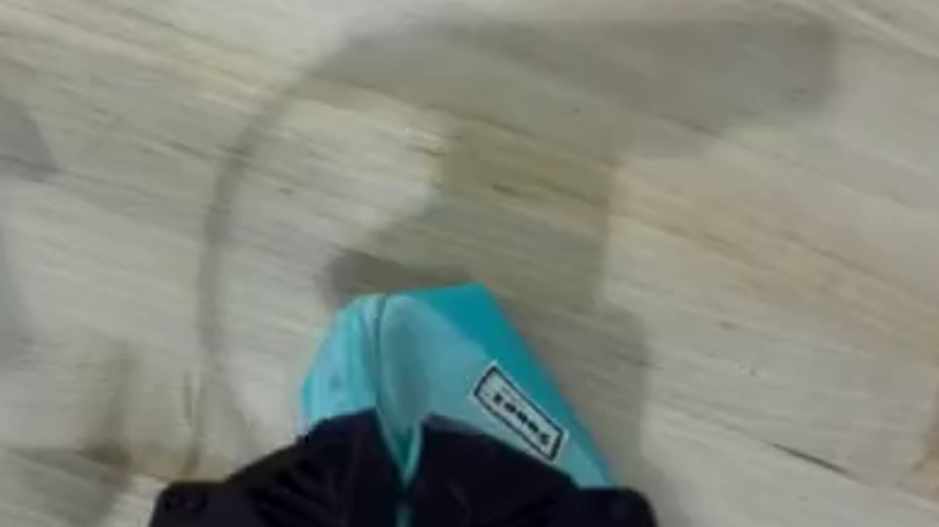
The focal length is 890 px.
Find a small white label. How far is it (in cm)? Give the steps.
Pixel: (496, 389)
Edge pixels: (481, 378), (557, 450)
Size in the image = √((557 - 481)² + (450 - 378)²) = 105 px
Actual size ≈ 2.8 cm
Depth = focal length · actual size / size in the image = 890 · 2.8 / 105 = 23.7 cm
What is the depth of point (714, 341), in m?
0.310
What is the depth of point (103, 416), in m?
0.328
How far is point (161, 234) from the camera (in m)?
0.312
